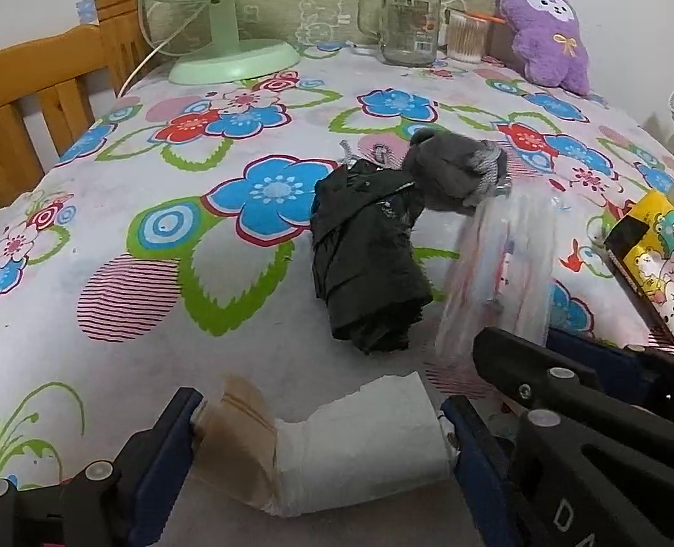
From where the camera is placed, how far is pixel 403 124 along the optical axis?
0.968 ft

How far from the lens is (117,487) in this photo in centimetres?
6.1

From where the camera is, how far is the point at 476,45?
0.47 m

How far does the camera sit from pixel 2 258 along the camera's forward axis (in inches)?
7.25

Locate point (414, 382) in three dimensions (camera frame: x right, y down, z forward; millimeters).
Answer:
(24, 33, 113)

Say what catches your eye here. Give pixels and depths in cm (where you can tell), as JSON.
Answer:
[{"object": "crushed toilet paper roll", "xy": [360, 458], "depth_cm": 9.5}, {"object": "purple plush toy", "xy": [545, 29], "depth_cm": 40.7}, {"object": "glass mug jar", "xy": [407, 17]}]

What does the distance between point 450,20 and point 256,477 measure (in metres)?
0.60

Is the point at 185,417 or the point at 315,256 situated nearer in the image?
the point at 185,417

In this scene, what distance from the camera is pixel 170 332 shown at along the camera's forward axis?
5.94 inches

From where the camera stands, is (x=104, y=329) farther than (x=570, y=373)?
Yes

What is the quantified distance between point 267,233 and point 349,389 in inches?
3.76

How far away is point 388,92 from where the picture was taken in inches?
13.77

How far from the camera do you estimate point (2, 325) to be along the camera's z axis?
14.7 centimetres

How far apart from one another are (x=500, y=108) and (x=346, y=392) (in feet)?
1.11

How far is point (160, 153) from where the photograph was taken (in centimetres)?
26.4

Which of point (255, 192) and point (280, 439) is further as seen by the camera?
point (255, 192)

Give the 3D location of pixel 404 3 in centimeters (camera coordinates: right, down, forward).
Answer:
(8.5, -32.6, 37.7)
